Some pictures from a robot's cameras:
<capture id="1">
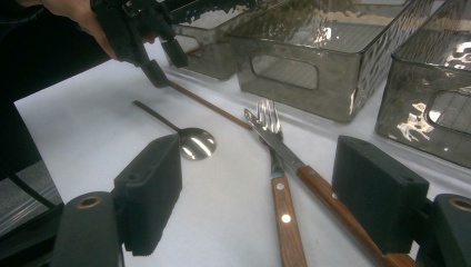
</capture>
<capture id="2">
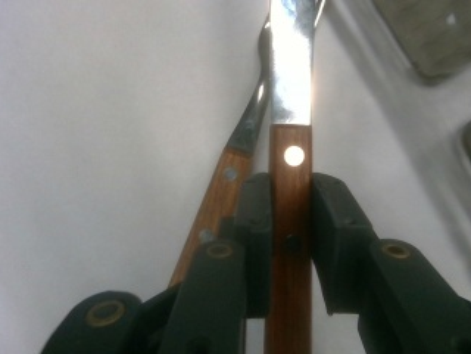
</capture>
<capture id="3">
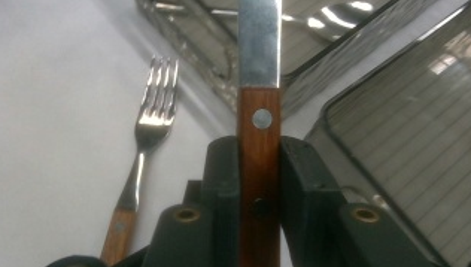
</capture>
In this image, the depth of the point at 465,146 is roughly 23.0 centimeters.
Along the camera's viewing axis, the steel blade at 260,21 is 8.4 centimeters out.
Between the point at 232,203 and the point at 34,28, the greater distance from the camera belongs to the point at 34,28.
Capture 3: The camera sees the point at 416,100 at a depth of 24.2 centimeters.
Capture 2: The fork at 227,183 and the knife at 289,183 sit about 5.3 centimeters from each other.
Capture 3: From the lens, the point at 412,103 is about 24.0 centimeters away.
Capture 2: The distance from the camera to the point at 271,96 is 8.4 centimeters.
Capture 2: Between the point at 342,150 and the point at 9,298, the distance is 15.9 centimeters.
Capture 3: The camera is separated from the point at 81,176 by 20.4 centimeters.
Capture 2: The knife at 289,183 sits 8.3 centimeters from the camera.
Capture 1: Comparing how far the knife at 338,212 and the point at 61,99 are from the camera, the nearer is the knife at 338,212.
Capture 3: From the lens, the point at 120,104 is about 22.5 centimeters away.
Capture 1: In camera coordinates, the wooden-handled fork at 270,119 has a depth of 27.2 centimeters.
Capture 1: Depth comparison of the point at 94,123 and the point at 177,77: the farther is the point at 177,77.
